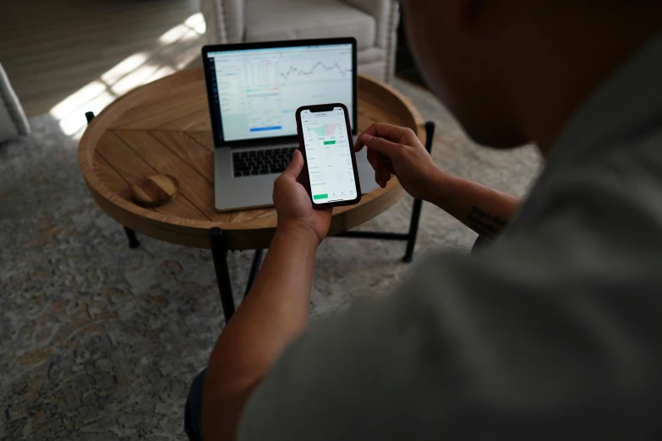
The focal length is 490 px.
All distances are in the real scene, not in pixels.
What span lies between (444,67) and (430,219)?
135cm

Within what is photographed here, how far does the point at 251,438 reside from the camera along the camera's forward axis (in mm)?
325

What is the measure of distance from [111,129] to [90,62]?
1.85 m

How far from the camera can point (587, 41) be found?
1.01ft

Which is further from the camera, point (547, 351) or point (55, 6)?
point (55, 6)

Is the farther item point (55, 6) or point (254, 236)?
point (55, 6)

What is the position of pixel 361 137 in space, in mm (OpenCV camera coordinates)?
(61, -167, 978)

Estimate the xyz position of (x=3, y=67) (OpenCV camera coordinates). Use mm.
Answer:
(-1894, -888, 2814)

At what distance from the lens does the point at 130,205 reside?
3.47 feet

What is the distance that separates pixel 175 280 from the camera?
1.52m

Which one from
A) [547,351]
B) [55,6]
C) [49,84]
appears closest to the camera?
[547,351]

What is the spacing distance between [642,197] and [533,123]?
13cm

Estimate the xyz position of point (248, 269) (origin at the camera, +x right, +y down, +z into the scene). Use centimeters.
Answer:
(-26, 16, 155)

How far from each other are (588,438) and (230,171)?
107cm

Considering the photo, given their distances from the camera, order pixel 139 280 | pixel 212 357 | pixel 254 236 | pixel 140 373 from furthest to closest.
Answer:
pixel 139 280, pixel 140 373, pixel 254 236, pixel 212 357

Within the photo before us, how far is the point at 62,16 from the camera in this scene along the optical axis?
359cm

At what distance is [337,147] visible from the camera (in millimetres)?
1034

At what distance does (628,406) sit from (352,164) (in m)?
0.83

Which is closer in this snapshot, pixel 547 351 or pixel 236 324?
pixel 547 351

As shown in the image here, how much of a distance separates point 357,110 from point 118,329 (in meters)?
0.91

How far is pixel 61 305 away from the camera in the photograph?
1440 millimetres

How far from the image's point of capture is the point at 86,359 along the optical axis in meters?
1.30

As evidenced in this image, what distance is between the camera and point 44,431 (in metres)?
1.16
